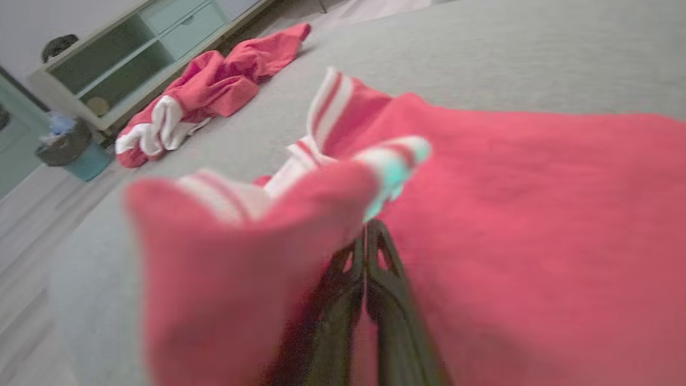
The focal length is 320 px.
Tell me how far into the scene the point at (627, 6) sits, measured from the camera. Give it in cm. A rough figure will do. Its depth is about 18 centimeters.
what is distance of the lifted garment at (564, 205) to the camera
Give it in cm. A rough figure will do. Its depth is about 8 centimeters.
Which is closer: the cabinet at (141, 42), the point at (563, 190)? The point at (563, 190) is closest.
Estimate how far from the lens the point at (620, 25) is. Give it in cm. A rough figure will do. It's roughly 17 centimeters from the lens.
